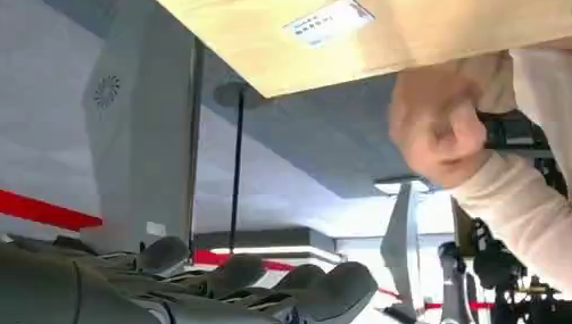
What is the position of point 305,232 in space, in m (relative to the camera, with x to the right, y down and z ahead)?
(0.199, 0.797, 5.638)

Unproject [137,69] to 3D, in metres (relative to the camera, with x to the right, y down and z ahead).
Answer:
(-0.380, -0.235, 1.216)

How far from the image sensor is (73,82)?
7.524 feet

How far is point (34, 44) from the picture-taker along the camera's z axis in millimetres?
1969

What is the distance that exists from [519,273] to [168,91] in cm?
132.6

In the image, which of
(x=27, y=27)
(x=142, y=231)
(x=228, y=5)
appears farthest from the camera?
(x=27, y=27)

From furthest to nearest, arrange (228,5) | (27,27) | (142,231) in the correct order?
(27,27), (142,231), (228,5)

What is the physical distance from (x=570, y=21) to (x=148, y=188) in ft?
3.133

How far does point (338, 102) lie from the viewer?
8.648 ft

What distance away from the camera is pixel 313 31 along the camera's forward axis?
21.82 inches

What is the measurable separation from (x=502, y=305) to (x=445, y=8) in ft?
5.125

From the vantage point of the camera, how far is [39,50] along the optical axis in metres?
2.007

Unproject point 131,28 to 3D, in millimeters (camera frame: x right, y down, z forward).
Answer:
(-413, -355, 1268)

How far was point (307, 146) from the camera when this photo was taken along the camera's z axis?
3230mm

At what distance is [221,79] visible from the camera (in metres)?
2.314

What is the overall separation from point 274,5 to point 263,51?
0.298ft

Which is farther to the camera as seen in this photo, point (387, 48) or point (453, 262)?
point (453, 262)

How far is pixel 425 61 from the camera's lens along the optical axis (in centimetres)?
62.3

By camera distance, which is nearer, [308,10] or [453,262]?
[308,10]

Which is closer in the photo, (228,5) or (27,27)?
(228,5)

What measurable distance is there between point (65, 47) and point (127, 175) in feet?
3.728

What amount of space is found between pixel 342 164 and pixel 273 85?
2.926 meters

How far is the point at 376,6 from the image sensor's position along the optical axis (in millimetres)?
516
